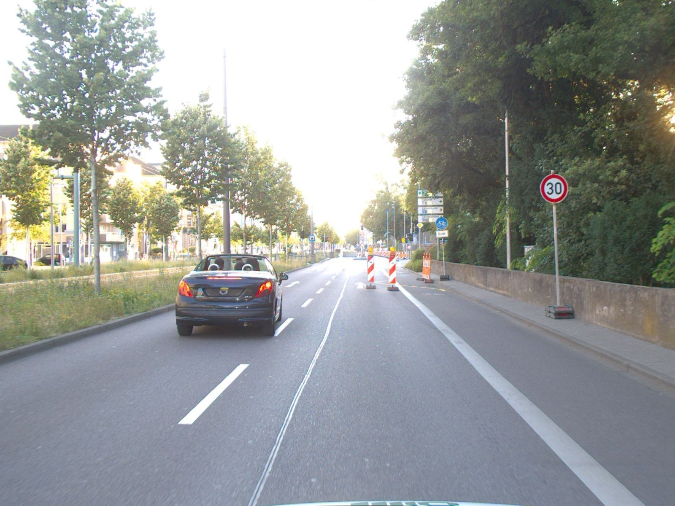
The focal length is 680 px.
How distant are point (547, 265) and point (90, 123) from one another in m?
11.7

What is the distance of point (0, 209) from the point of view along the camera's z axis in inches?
2783

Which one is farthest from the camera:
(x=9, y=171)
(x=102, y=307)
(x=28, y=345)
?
(x=9, y=171)

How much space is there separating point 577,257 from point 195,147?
49.4 ft

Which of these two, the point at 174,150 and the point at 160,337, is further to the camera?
the point at 174,150

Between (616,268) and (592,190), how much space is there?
7.25 feet

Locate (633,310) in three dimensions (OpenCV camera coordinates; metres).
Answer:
(4.90, 0.91, 11.07)

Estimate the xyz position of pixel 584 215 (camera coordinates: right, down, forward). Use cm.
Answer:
(594, -85, 1610)

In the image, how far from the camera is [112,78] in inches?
595

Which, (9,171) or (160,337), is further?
(9,171)

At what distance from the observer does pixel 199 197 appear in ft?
85.3

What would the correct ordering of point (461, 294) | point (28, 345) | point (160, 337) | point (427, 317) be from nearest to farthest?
point (28, 345), point (160, 337), point (427, 317), point (461, 294)

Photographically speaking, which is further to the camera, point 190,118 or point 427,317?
point 190,118

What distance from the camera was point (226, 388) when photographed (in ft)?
24.7

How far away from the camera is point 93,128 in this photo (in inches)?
602

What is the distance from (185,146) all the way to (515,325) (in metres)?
15.6

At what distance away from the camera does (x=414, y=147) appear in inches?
1153

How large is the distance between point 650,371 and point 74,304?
443 inches

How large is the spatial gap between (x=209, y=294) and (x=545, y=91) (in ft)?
40.5

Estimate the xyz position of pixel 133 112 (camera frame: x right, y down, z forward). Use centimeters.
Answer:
(-442, -292, 1505)

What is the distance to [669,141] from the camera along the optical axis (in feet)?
34.2

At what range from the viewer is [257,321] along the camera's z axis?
11.0m

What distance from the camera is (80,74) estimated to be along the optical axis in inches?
616
